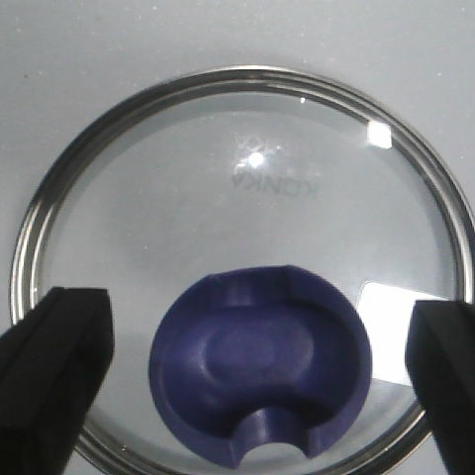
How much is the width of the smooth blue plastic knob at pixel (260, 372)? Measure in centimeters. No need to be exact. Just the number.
6
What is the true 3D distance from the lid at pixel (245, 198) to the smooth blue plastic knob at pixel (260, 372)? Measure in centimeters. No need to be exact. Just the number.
7
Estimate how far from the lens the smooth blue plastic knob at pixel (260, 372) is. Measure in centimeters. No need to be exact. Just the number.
14
